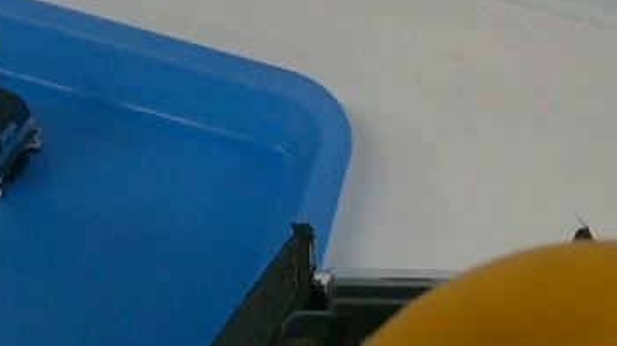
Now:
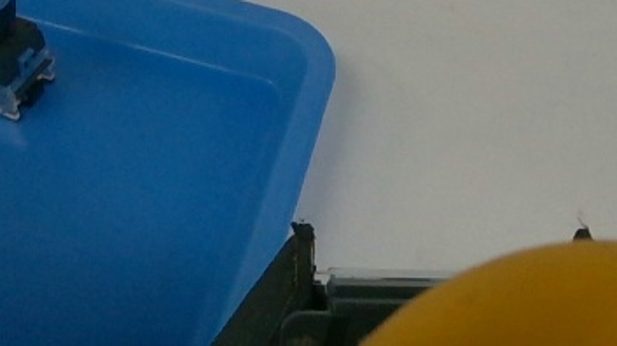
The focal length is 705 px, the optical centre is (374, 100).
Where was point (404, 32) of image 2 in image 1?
[421, 80]
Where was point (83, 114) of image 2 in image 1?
[72, 188]
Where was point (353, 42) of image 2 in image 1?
[367, 94]
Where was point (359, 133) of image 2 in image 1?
[374, 203]
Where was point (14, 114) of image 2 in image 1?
out of view
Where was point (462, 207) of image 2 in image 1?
hidden
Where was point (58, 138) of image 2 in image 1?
[44, 219]
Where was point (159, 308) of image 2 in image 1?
out of view
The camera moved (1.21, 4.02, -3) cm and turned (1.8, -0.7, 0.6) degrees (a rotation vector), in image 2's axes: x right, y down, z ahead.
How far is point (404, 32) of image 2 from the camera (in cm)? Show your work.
In image 1: (421, 80)
Lens distortion: small
With the camera's turn undone = (421, 80) rotated by (-1.8, 0.7, -0.6) degrees = (430, 102)
Disparity in y = 102 - 32 = 70 px
Pixels from centre = 102 - 100 = 2 px
Depth = (focal length * move down - pixels from centre * move ahead) / disparity = (705 * 4.02 - 2 * (-3)) / 70 = (2834.1 - (-6)) / 70 = 2840.1 / 70 = 40.6 cm
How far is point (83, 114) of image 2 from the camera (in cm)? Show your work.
In image 1: (72, 188)
Lens distortion: small
With the camera's turn undone = (72, 188) rotated by (-1.8, 0.7, -0.6) degrees = (82, 213)
Disparity in y = 213 - 114 = 99 px
Pixels from centre = 213 - 100 = 113 px
Depth = (focal length * move down - pixels from centre * move ahead) / disparity = (705 * 4.02 - 113 * (-3)) / 99 = (2834.1 - (-339)) / 99 = 3173.1 / 99 = 32.1 cm
